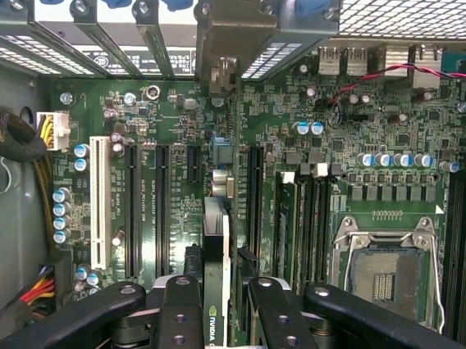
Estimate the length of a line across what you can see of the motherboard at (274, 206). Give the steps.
Physical size ≈ 27.0 cm
Edges: (56, 215), (448, 200)
Apparent size = √((448 - 56)² + (215 - 200)²) = 392 px
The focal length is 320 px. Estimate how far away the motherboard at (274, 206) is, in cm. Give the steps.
Distance from the camera = focal length × physical size / apparent size = 320 × 27.0 / 392 = 22.0 cm
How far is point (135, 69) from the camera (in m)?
0.187
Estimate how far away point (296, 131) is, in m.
0.219
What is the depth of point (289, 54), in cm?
14.0
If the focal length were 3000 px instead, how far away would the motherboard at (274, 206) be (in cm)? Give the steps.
Distance from the camera = focal length × physical size / apparent size = 3000 × 27.0 / 392 = 206.6 cm
